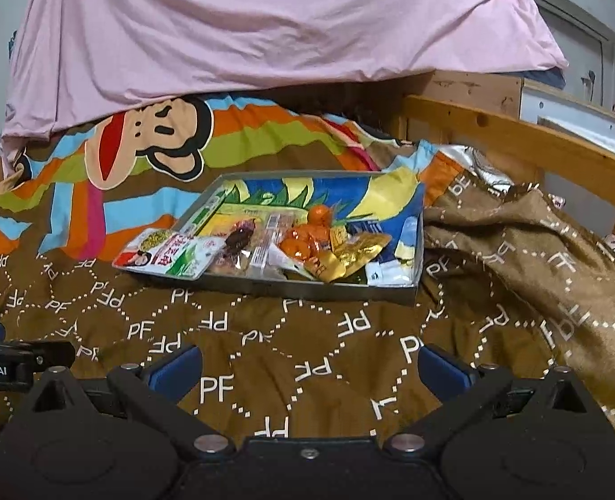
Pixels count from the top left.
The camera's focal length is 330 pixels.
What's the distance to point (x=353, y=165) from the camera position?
58.7 centimetres
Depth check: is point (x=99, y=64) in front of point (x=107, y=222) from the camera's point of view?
nope
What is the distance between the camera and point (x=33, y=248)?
41.0 centimetres
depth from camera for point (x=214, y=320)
35.5 centimetres
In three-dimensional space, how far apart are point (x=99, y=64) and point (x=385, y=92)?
79.1 centimetres
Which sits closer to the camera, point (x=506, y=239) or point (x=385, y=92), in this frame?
point (x=506, y=239)
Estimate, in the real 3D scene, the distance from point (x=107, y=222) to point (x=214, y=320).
32.7 centimetres
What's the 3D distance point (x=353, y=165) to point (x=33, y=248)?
57.6 centimetres
